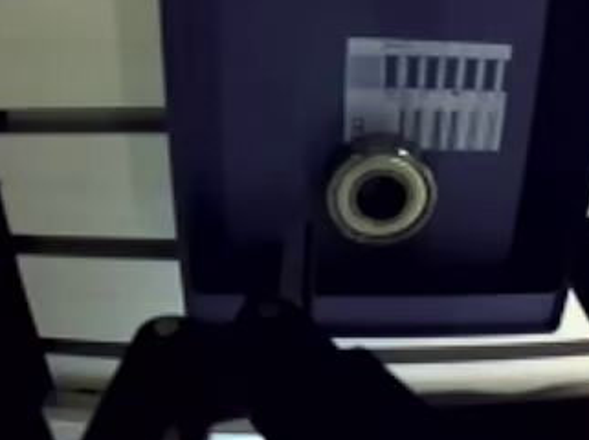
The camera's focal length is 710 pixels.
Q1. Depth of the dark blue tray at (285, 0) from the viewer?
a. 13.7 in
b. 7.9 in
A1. b

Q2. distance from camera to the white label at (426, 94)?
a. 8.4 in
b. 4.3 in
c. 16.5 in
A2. a

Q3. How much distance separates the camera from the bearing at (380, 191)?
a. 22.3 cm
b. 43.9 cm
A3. a

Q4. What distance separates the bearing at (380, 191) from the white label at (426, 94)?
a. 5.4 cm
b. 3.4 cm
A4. b

